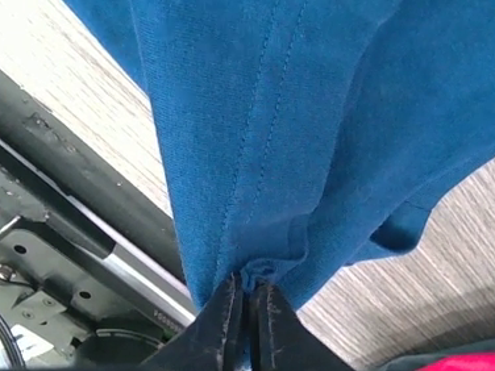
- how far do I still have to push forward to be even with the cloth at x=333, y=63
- 2.0in
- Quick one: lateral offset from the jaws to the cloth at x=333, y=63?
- 0.9in right
